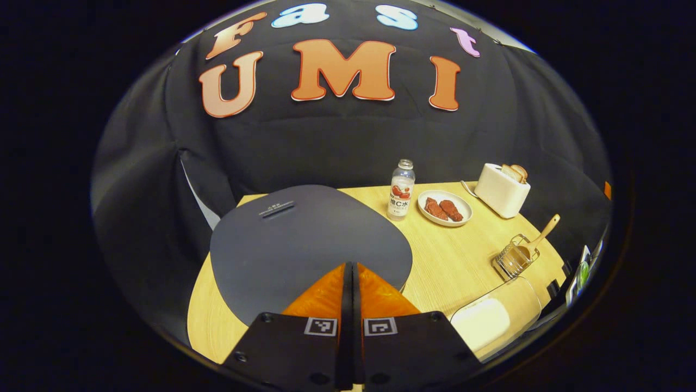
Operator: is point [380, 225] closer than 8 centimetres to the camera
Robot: No.
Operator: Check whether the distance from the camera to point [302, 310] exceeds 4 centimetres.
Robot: Yes.
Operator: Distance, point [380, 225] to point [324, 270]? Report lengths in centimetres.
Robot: 8.1 centimetres.
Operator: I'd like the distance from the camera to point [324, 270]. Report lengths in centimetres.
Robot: 14.0 centimetres.
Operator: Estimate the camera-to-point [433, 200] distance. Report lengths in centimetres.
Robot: 59.3 centimetres.
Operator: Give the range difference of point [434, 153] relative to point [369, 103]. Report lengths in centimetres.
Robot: 13.1 centimetres.
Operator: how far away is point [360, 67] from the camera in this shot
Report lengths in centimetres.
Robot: 43.9 centimetres.
